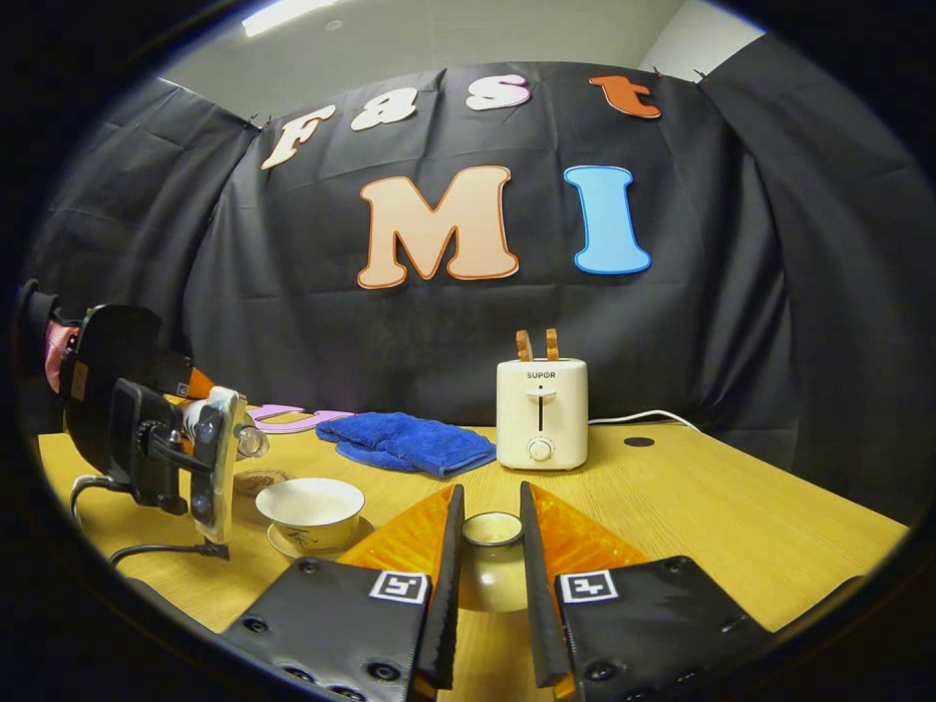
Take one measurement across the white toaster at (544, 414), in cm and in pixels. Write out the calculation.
Real size ≈ 12.4 cm
Edge pixels: (497, 414), (587, 414)
Apparent size = 587 - 497 = 90 px
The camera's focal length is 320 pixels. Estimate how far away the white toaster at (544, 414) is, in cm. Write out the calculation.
Distance = focal length · real size / apparent size = 320 · 12.4 / 90 = 44.1 cm
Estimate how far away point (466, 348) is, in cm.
72.6
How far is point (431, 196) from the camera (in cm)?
69.4
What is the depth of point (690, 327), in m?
0.623
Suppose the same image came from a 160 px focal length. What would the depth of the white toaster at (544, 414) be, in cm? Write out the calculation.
Distance = focal length · real size / apparent size = 160 · 12.4 / 90 = 22.0 cm
